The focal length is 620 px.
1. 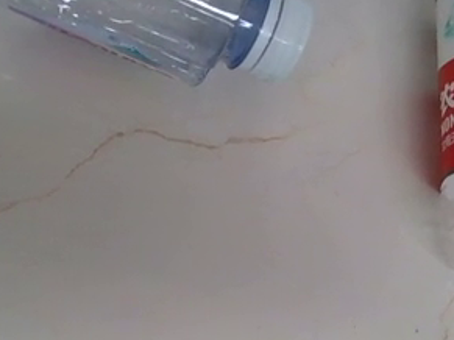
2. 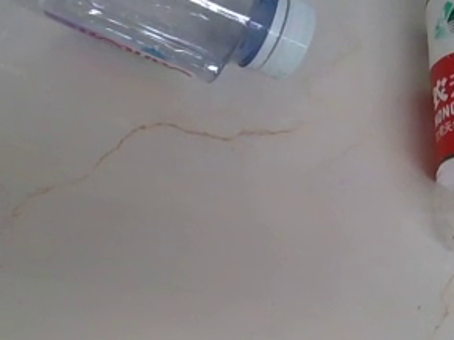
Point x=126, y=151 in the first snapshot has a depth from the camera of 0.223 meters.
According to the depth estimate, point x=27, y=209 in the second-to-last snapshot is 0.201 meters from the camera.
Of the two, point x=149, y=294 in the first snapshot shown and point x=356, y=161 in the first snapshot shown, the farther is point x=356, y=161 in the first snapshot shown.
